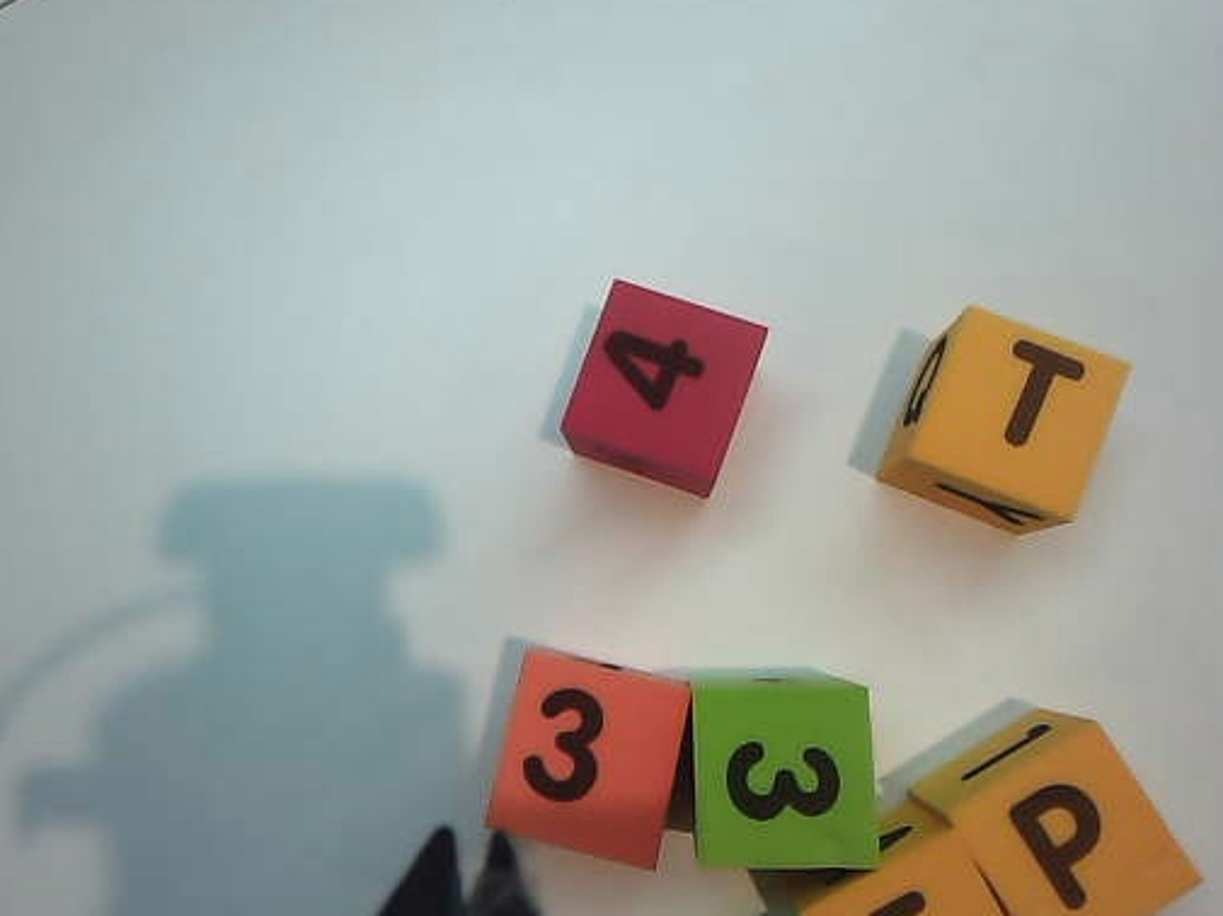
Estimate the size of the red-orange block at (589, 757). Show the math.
Real size ≈ 5.2 cm
Opposite edges: (568, 847), (612, 665)
Size in pixels = √((612 − 568)² + (847 − 665)²) = 187 px
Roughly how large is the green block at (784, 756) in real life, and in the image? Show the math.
Real size ≈ 5.1 cm
Opposite edges: (783, 680), (787, 866)
Size in pixels = √((787 − 783)² + (866 − 680)²) = 186 px
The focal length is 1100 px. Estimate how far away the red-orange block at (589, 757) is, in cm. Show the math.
Distance from the camera = focal length × real size ÷ size in pixels = 1100 × 5.2 ÷ 187 = 30.6 cm
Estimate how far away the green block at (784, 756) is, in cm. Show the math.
Distance from the camera = focal length × real size ÷ size in pixels = 1100 × 5.1 ÷ 186 = 30.2 cm
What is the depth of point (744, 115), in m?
0.401
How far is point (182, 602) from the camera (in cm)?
38.5
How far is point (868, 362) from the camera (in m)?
0.383
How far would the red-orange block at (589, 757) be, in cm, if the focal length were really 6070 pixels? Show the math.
Distance from the camera = focal length × real size ÷ size in pixels = 6070 × 5.2 ÷ 187 = 168.8 cm
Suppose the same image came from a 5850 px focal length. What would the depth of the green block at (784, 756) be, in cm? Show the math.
Distance from the camera = focal length × real size ÷ size in pixels = 5850 × 5.1 ÷ 186 = 160.4 cm
